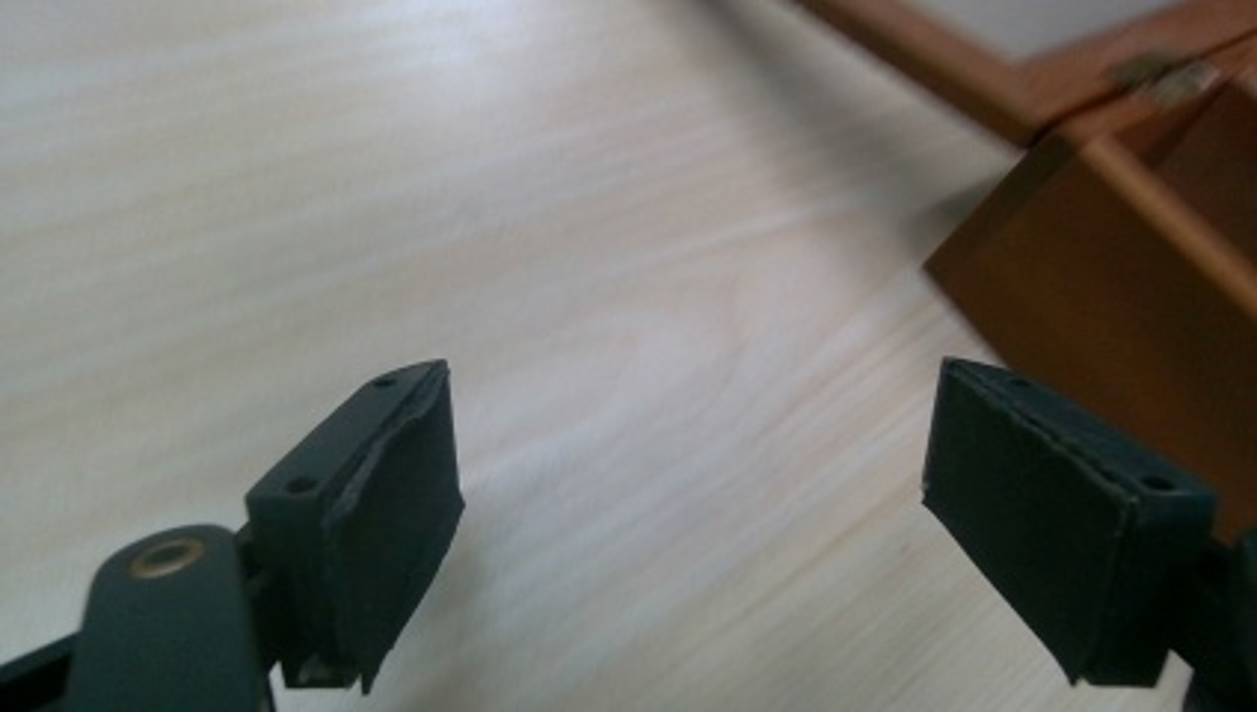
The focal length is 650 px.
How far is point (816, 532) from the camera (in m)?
0.13
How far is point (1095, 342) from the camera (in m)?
0.14
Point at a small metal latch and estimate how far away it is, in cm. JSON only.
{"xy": [1166, 78], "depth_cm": 14.6}
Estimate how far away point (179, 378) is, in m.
0.13
